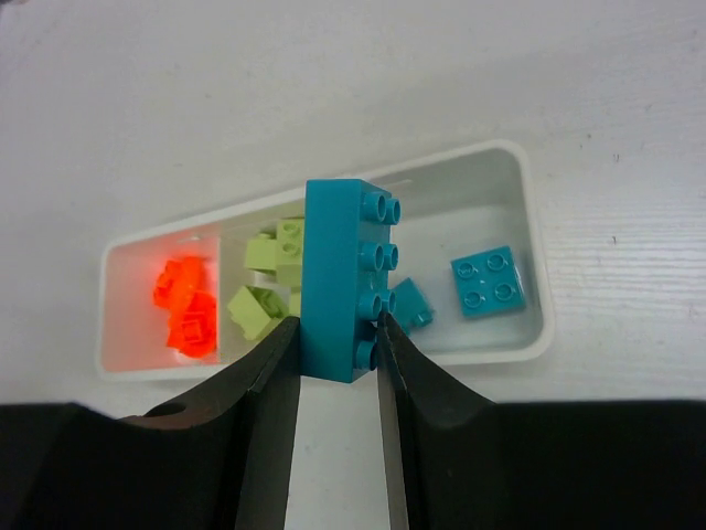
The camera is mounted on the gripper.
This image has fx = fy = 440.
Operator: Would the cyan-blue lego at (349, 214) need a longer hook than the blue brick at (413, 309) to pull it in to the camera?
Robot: no
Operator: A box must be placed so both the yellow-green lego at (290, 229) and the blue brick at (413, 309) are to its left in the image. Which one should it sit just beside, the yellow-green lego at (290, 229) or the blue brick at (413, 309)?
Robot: the blue brick
